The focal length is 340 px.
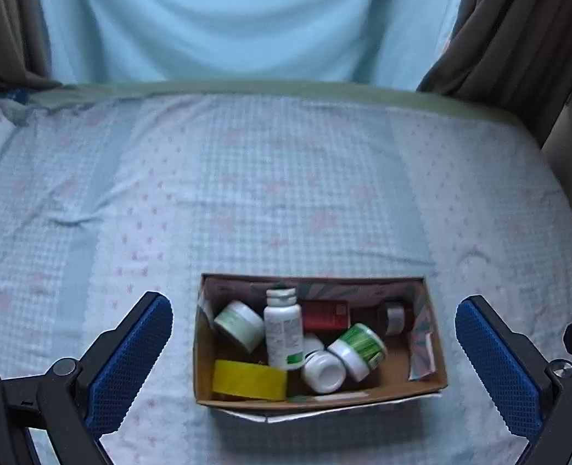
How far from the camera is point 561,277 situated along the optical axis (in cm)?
54.3

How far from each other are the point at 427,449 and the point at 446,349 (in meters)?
0.169

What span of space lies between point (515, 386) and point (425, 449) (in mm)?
449

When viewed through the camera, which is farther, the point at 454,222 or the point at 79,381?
the point at 454,222

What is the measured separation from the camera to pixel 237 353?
455 millimetres

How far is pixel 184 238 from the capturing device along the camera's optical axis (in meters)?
0.552

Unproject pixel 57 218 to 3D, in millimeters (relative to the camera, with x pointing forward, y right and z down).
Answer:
(543, -442, -15)

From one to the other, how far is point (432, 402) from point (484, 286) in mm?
241

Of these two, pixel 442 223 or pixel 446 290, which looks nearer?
pixel 446 290

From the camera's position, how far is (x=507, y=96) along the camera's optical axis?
2.695 feet

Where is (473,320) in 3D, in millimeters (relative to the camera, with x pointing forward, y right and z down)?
(101, 64, 32)

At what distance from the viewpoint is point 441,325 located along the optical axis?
503 millimetres

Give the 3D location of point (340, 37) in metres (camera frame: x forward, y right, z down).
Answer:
(0.878, 0.155, -0.580)

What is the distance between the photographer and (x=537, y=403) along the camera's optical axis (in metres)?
0.060

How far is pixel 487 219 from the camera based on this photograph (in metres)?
0.613

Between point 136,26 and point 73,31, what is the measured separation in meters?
0.239

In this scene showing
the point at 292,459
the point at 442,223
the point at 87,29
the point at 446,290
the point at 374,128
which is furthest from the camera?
the point at 87,29

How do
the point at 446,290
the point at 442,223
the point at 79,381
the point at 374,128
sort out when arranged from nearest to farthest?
the point at 79,381 < the point at 446,290 < the point at 442,223 < the point at 374,128

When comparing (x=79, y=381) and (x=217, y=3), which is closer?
(x=79, y=381)

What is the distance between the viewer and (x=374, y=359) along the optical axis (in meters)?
0.415

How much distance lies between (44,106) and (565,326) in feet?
4.351

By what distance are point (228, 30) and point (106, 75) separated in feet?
1.517

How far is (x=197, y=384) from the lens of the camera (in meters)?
0.352
